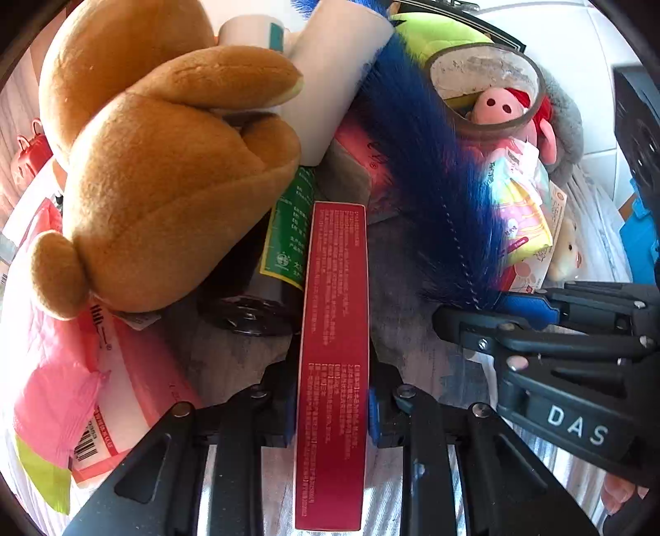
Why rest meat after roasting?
To help it keep its juices
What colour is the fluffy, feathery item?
It is deep blue.
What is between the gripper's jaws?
A long, narrow red box with small printed text is between the jaws.
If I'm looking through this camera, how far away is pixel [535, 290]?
11.8 centimeters
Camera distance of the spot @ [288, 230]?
10.5 centimeters
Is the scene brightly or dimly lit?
Brightly lit
